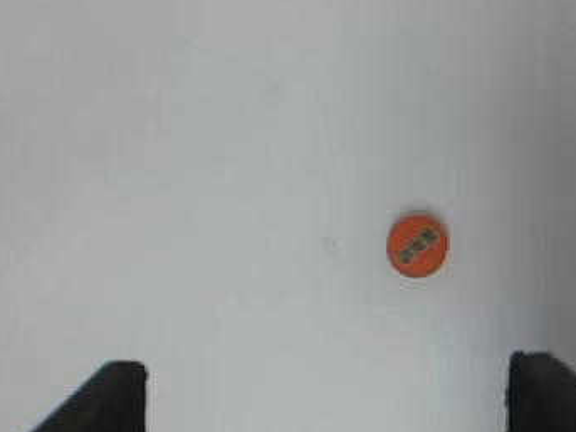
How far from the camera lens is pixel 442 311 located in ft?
1.27

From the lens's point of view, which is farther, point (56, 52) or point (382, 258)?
point (56, 52)

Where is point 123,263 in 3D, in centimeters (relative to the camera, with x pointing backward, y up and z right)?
(-42.4, -2.4, -8.3)

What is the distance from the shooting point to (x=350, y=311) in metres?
0.40

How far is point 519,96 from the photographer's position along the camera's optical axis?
0.39 m

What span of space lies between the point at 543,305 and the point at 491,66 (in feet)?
0.38

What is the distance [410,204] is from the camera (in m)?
0.39

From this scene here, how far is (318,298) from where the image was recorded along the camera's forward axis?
400 mm

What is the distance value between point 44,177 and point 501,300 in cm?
24.0

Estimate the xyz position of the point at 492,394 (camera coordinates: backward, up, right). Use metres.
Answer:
(-0.379, -0.083, 0.096)

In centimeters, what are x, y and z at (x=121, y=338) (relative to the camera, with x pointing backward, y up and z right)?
(-42.1, -6.2, -8.4)

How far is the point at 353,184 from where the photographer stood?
401 mm

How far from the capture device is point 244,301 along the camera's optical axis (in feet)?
1.34

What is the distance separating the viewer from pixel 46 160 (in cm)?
43.8

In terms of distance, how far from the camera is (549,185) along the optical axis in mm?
381

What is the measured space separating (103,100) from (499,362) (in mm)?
238

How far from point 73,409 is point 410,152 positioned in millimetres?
312

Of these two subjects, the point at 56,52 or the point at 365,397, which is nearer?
the point at 365,397

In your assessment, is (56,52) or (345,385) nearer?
(345,385)

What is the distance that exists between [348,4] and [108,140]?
0.14m

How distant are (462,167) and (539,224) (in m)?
0.04
